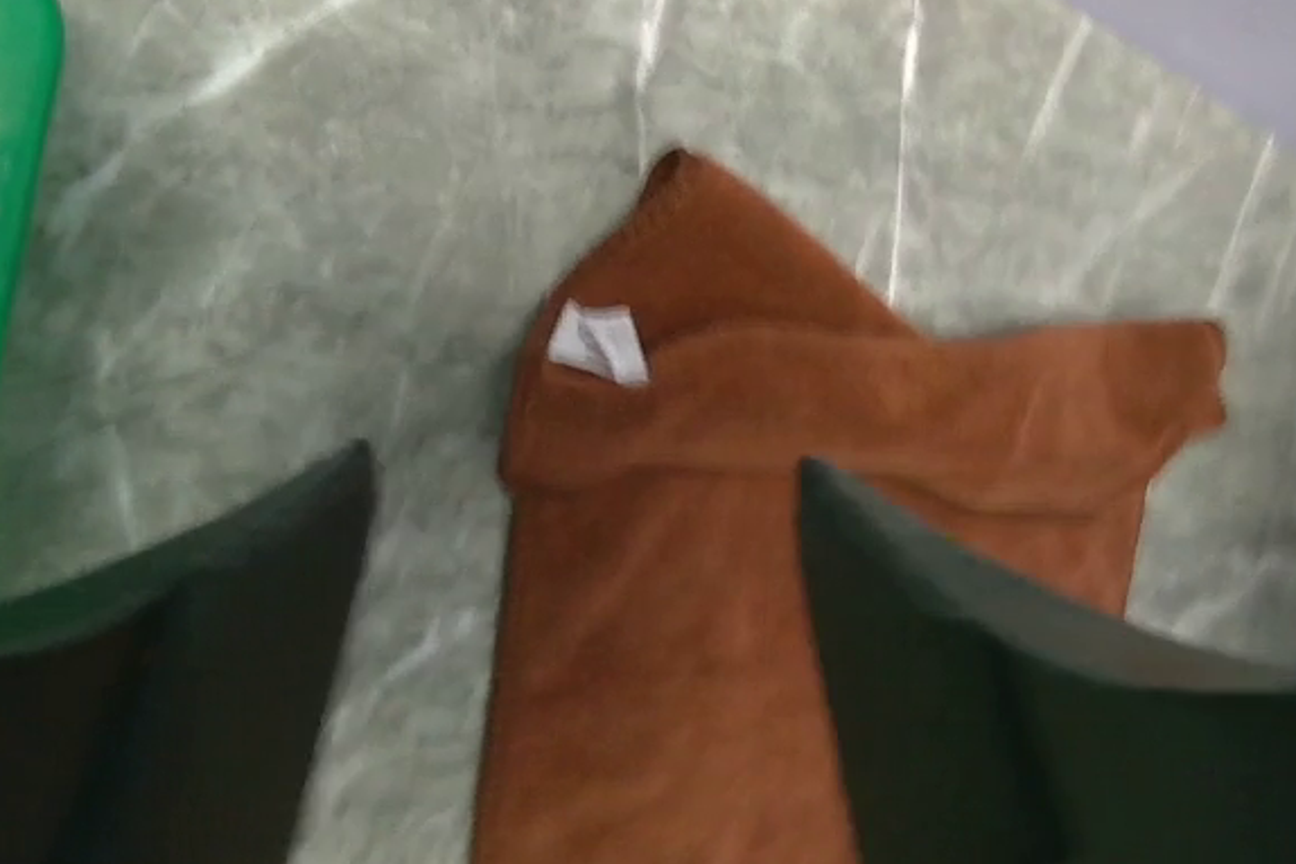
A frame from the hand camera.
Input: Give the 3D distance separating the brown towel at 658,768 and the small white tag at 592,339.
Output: 5.1 inches
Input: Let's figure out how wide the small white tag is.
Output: 1.0 inches
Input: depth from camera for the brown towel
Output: 10.3 inches
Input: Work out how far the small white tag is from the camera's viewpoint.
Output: 9.3 inches
